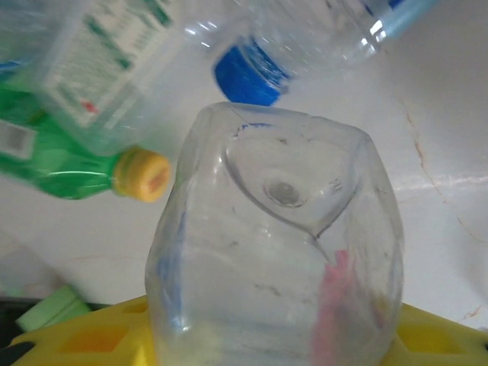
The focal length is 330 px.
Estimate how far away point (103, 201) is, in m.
0.26
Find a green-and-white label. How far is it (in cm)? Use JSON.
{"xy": [124, 25], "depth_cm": 13.1}
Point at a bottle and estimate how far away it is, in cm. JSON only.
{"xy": [278, 273], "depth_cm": 5.4}
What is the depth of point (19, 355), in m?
0.06
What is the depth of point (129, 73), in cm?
14.0
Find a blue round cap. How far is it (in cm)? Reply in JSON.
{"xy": [250, 81], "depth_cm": 14.0}
